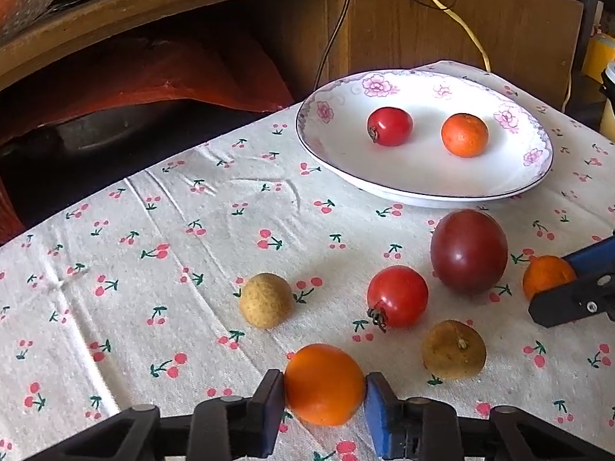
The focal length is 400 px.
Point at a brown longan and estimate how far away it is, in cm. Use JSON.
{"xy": [453, 349], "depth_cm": 15.4}
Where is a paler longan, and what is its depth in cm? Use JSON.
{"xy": [266, 301], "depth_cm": 17.6}
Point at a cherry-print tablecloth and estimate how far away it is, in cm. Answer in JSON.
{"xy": [105, 290], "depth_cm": 20.0}
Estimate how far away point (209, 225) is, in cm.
23.1
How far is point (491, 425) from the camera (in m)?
0.090
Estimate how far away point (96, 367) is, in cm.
17.0
